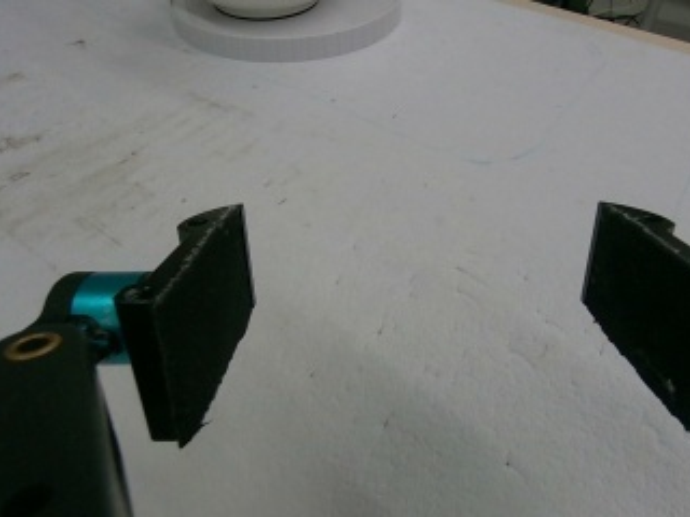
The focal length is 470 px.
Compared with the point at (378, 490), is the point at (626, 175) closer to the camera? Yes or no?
no
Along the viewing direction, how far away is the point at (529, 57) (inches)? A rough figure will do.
12 inches
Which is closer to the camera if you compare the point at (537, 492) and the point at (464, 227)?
the point at (537, 492)
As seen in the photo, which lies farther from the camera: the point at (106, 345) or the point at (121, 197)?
the point at (121, 197)
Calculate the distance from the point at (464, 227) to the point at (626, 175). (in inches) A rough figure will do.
4 inches
